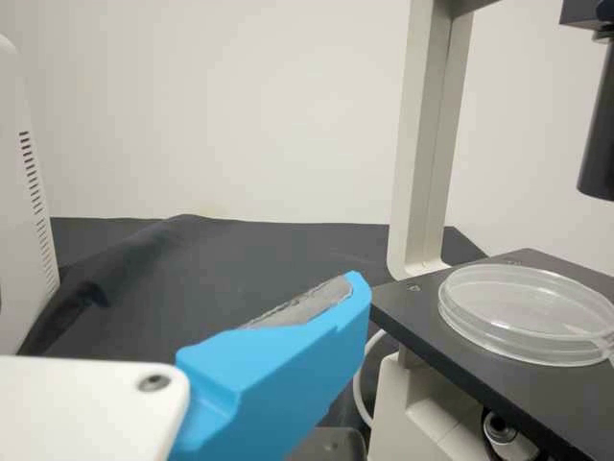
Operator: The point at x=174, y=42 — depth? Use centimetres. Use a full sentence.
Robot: The camera is separated from the point at x=174, y=42 by 94.3 centimetres.
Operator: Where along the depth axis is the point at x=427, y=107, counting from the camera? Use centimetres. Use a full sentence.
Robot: In this image, the depth of the point at x=427, y=107 is roughly 29.9 centimetres.
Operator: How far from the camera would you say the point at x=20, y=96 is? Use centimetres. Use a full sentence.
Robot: Looking through the camera, the point at x=20, y=96 is about 52.0 centimetres away.
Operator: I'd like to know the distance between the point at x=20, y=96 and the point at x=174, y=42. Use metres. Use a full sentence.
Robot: Going straight from the point at x=20, y=96 to the point at x=174, y=42 covers 0.496 metres.
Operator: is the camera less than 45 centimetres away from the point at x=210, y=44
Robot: No
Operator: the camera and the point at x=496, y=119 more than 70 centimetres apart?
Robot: Yes
